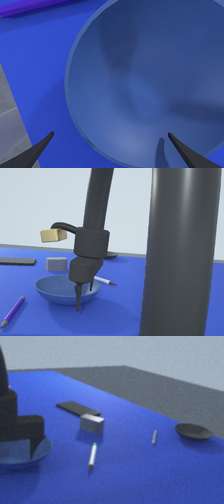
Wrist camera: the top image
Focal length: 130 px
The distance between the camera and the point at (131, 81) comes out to 0.127 m.
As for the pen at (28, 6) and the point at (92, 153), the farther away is the point at (92, 153).
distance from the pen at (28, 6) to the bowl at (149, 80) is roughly 0.126 m
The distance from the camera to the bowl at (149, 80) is 0.127 m.
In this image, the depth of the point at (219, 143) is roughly 0.105 m.
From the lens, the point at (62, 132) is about 0.142 m away.
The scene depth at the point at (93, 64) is 0.113 m.
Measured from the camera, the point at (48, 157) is 0.148 m away.
